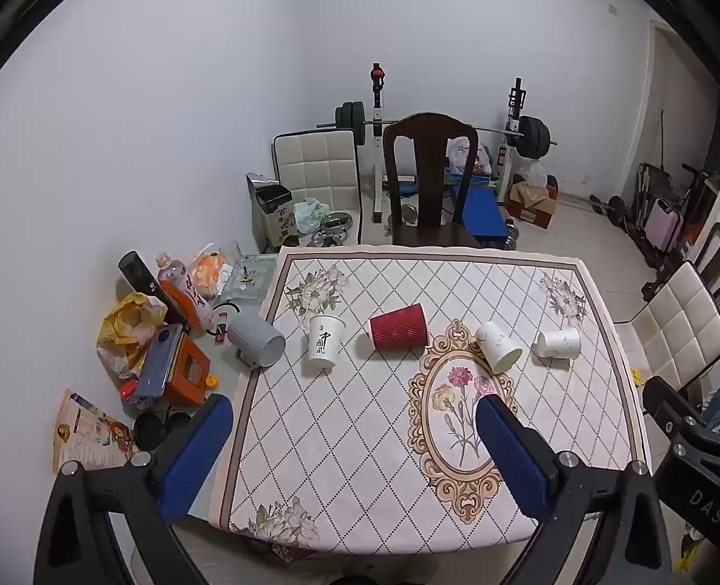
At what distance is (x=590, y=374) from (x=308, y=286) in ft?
2.298

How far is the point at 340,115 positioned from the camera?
166.3 centimetres

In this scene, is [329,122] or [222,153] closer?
[222,153]

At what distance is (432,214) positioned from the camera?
131.1 centimetres

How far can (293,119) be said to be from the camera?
153.4cm

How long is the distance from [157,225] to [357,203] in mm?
1001

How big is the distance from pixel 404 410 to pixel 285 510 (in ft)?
0.906

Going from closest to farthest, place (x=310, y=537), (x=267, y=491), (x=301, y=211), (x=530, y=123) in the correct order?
(x=310, y=537) < (x=267, y=491) < (x=301, y=211) < (x=530, y=123)

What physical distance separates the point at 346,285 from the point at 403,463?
0.418 metres

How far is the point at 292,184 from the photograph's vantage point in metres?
1.386

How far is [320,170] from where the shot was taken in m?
1.342

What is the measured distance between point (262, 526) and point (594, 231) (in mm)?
2933

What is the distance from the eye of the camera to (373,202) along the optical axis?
224.4 centimetres

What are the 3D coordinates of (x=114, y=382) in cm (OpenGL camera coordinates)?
(-52.0, -18.3, -44.5)

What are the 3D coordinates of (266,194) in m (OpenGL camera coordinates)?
(-0.367, 0.394, -1.097)

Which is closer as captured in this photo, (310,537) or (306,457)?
(310,537)

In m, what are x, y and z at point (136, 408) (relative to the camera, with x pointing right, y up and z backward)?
(-0.506, -0.254, -0.490)

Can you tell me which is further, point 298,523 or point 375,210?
point 375,210

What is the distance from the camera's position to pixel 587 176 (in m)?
2.044

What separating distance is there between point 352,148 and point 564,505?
1422 mm

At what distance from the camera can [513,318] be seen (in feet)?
1.992

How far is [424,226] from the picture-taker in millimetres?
1349

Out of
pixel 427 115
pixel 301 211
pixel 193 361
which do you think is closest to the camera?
pixel 193 361
